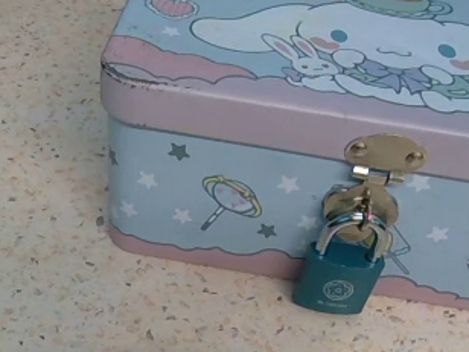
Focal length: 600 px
### Please check if the padlock at (x=340, y=273)'s width goes beyond 1 cm. (Y/N)
Y

### In this picture, how far from the camera is the padlock at (x=340, y=273)? [cm] Tell me briefly.
It's about 19.6 cm away.

### I'd like the distance from the camera to the blue cartoon tin at (x=262, y=52). [cm] Tell me briefly.
Somewhere near 18.4 cm.

